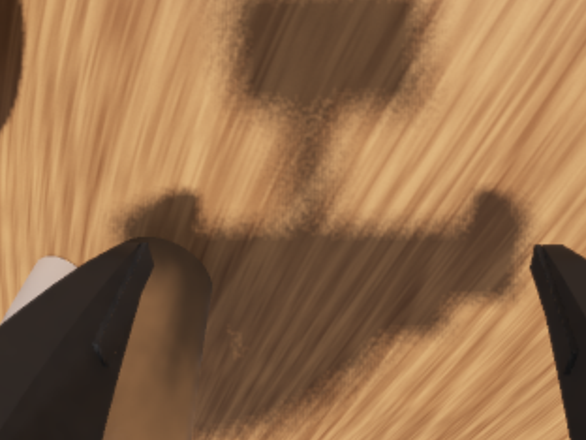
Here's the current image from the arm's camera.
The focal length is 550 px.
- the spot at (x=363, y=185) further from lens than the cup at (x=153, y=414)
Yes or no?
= Yes
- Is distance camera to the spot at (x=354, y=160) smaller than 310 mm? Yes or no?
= Yes
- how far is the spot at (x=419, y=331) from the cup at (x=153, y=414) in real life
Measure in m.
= 0.126
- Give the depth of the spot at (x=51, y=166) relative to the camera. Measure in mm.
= 201
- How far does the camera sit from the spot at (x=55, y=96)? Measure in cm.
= 18.2
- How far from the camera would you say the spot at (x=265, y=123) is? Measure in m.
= 0.179
